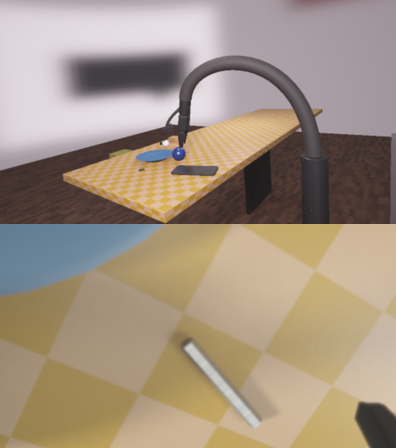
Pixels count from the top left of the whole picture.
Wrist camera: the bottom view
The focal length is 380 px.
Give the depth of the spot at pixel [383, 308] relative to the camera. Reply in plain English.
The image puts the spot at pixel [383, 308] at a depth of 12.7 cm.
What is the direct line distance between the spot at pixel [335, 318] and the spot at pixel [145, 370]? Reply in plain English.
Going straight from the spot at pixel [335, 318] to the spot at pixel [145, 370] covers 6.4 cm.
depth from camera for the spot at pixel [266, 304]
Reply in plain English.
From the lens, the spot at pixel [266, 304] is about 11.8 cm away.
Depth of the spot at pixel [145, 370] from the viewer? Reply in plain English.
The spot at pixel [145, 370] sits 11.9 cm from the camera.
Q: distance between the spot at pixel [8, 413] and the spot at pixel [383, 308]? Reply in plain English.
The spot at pixel [8, 413] and the spot at pixel [383, 308] sit about 12.4 cm from each other.
